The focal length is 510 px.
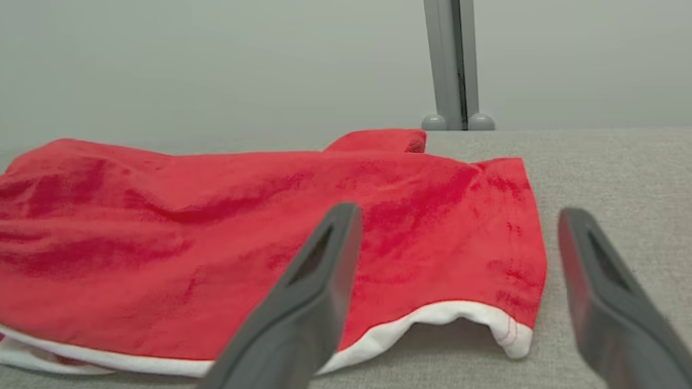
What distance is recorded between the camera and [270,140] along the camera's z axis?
2.805 ft

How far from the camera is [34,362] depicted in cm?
28.5

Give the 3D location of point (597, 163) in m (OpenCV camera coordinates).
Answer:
(0.183, -0.023, 0.344)

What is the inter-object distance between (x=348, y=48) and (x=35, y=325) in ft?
1.85

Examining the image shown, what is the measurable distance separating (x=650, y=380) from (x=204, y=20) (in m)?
0.81

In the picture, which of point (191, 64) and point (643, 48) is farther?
point (191, 64)

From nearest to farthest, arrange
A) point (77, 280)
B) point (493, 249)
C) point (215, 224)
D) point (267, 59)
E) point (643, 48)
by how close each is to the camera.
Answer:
1. point (493, 249)
2. point (77, 280)
3. point (215, 224)
4. point (643, 48)
5. point (267, 59)

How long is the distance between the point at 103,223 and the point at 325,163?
116 millimetres

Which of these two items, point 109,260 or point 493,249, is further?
point 109,260

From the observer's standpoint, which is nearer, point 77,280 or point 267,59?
point 77,280

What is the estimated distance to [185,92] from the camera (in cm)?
86.4

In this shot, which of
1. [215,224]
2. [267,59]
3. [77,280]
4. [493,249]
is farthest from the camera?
[267,59]

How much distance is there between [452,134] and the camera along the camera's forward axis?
43.8 cm

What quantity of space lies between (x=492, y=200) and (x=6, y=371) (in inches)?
10.46

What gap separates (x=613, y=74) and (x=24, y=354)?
654 mm

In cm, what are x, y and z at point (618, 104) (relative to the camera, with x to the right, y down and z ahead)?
(37.1, -12.7, 63.2)

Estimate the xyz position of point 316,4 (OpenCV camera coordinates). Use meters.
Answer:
(-0.038, -0.259, 0.709)

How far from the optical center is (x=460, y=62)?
2.303ft

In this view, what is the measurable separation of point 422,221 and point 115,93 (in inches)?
30.10

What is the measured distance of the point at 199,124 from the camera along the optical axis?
0.89m

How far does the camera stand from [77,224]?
28.3cm

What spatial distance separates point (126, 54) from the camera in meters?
0.86

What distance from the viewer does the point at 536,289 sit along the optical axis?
0.22 m
